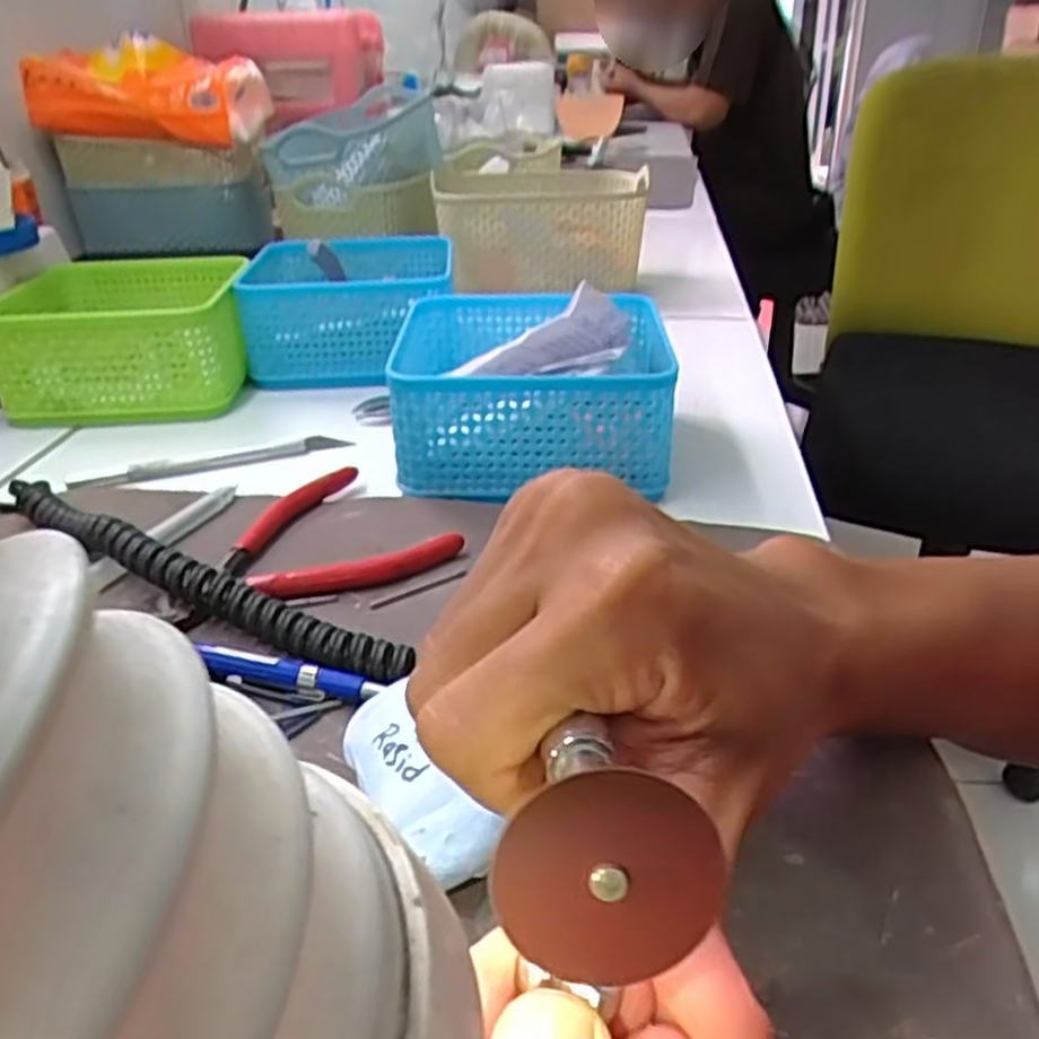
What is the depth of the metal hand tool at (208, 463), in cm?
46.2
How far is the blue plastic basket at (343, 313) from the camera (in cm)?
59.0
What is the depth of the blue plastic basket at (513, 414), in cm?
45.1
